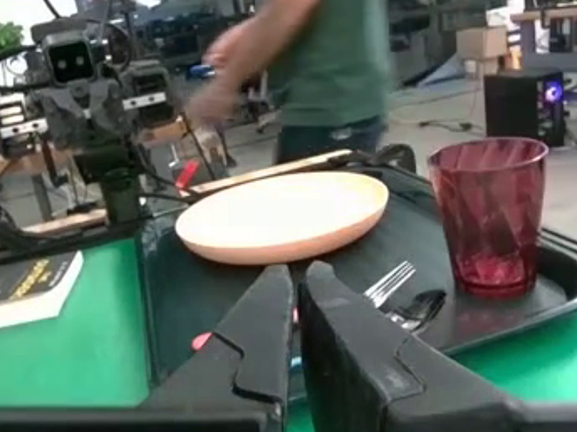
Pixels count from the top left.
length estimate for the cup - 130 mm.
